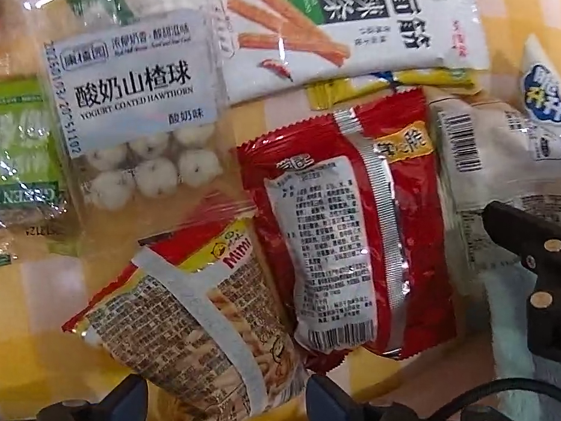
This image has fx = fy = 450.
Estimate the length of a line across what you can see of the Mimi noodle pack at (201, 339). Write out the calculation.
Real size ≈ 7.7 cm
Endpoints: (143, 249), (251, 416)
Size in the image = √((251 - 143)² + (416 - 249)²) = 199 px
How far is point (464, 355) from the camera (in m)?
0.210
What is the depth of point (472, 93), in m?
0.179
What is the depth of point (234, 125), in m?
0.180
